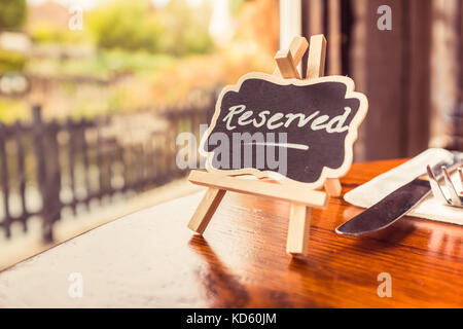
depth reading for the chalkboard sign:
0.479 meters
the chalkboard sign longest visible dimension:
0.117 meters
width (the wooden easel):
0.107 meters
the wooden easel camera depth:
0.459 meters
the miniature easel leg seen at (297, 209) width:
0.010 meters
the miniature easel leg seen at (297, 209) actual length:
0.144 meters
